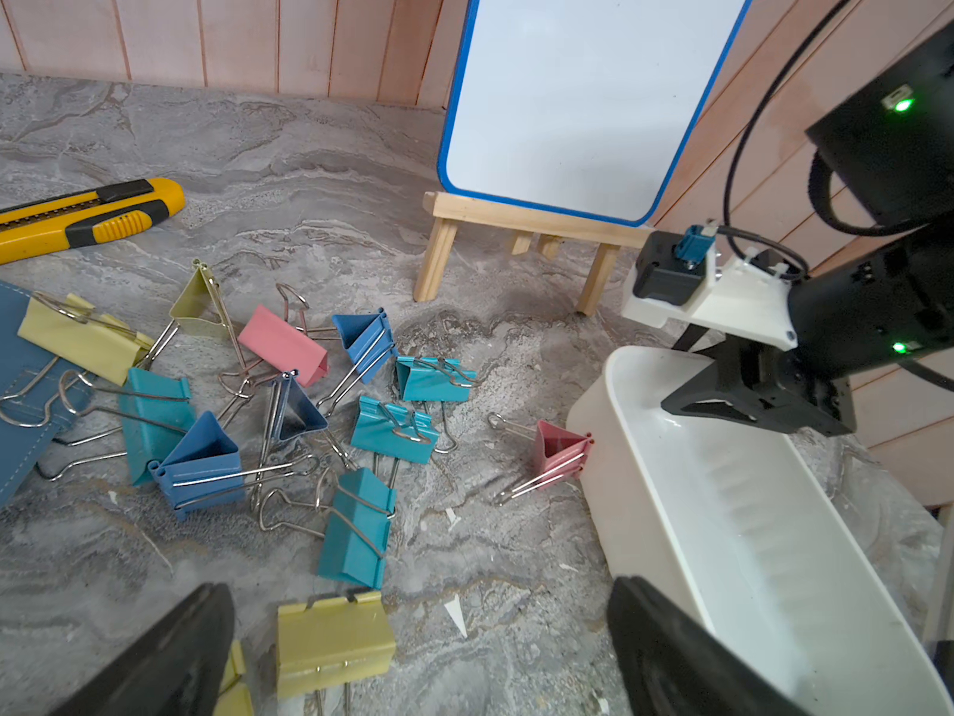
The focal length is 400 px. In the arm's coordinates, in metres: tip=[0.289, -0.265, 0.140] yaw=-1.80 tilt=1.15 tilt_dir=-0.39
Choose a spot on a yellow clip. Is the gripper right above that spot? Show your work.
Yellow clip: pixel (334, 645)
Spot straight below the gripper: (342, 638)
Offset right in the picture ≈ -0.003 m
Offset up in the picture ≈ -0.003 m
Picture right, in the arm's axes = (cos(yaw), sin(yaw)) = (cos(-1.80), sin(-1.80)) = (-0.227, -0.974)
Picture up, in the arm's axes = (-sin(yaw), cos(yaw)) = (0.974, -0.227)
Move = offset right * picture right + offset up * picture up = -0.003 * (-0.227, -0.974) + (-0.003) * (0.974, -0.227) = (-0.002, 0.004) m
New position = tip + move = (0.289, -0.265) + (-0.002, 0.004) = (0.287, -0.261) m
Distance to move = sqrt((-0.002)^2 + 0.004^2) = 0.004 m
Lined up (within 0.02 m)? 0.004 < 0.02, so yes
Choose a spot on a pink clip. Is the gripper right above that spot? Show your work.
Pink clip: pixel (557, 448)
Spot straight below the gripper: (342, 638)
Offset right in the picture ≈ 0.128 m
Offset up in the picture ≈ 0.100 m
Picture right, in the arm's axes = (cos(yaw), sin(yaw)) = (cos(-1.80), sin(-1.80)) = (-0.227, -0.974)
Picture up, in the arm's axes = (-sin(yaw), cos(yaw)) = (0.974, -0.227)
Move = offset right * picture right + offset up * picture up = 0.128 * (-0.227, -0.974) + 0.100 * (0.974, -0.227) = (0.068, -0.147) m
New position = tip + move = (0.289, -0.265) + (0.068, -0.147) = (0.357, -0.412) m
Distance to move = sqrt(0.068^2 + (-0.147)^2) = 0.162 m
Lined up (within 0.02 m)? 0.162 >= 0.02, so no
